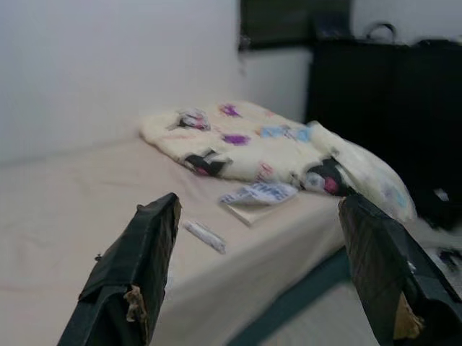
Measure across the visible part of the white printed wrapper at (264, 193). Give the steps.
Physical span ≈ 20.0 cm
Endpoints: (229, 193), (295, 193)
Span in the image = 295 - 229 = 66 px
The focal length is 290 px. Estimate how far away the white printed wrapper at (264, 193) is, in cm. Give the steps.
Depth = focal length · physical span / span in the image = 290 · 20.0 / 66 = 87.9 cm
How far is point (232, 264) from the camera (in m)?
0.71
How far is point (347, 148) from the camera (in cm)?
93.2
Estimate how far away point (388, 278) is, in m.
0.07
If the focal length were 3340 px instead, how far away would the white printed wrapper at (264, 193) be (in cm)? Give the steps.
Depth = focal length · physical span / span in the image = 3340 · 20.0 / 66 = 1012.1 cm
